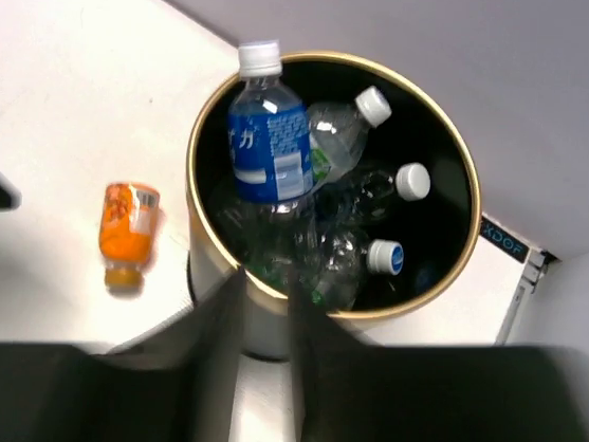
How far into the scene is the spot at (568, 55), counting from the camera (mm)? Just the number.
434

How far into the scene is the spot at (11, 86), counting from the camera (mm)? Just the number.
563

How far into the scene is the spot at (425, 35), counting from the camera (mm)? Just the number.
498

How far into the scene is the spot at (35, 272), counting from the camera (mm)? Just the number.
477

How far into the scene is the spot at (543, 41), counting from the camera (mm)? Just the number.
437

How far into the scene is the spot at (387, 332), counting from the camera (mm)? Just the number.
538

